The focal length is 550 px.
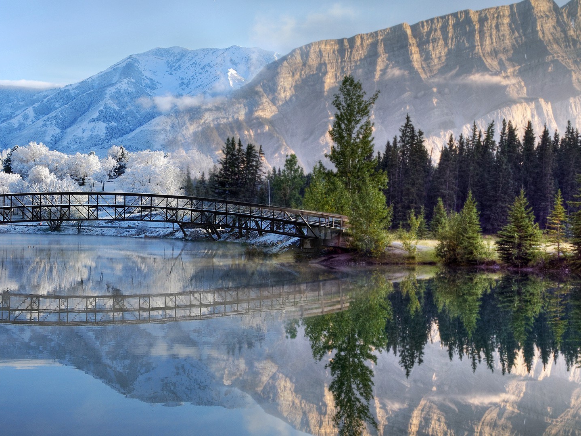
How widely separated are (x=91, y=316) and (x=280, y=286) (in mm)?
11919

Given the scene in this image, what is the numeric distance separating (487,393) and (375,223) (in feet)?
101

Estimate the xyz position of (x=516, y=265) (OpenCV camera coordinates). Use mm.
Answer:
(16893, 3517, 40755)

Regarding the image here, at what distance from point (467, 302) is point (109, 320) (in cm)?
1611

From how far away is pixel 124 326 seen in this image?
20.4m

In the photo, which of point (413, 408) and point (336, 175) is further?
point (336, 175)

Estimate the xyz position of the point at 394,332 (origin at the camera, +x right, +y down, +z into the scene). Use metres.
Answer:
(3.69, 4.07, 19.34)

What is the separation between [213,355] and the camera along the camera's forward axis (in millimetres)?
16019

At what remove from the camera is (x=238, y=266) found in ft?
139

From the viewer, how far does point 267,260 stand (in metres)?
48.0

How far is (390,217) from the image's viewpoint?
46705 millimetres

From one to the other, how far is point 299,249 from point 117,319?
32.1 meters

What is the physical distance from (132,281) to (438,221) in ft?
131

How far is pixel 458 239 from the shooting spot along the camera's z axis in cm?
4185

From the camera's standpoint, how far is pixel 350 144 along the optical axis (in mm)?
52741

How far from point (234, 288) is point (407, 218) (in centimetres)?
5287

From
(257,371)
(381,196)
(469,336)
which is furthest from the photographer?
(381,196)

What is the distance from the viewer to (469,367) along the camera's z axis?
50.2ft

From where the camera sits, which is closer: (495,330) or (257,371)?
(257,371)

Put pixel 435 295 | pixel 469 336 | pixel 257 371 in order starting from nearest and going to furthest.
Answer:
pixel 257 371, pixel 469 336, pixel 435 295

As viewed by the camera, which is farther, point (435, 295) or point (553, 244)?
point (553, 244)

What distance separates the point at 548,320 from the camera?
2155 cm

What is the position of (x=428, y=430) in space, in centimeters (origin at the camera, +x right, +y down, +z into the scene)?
(280, 431, 1106)
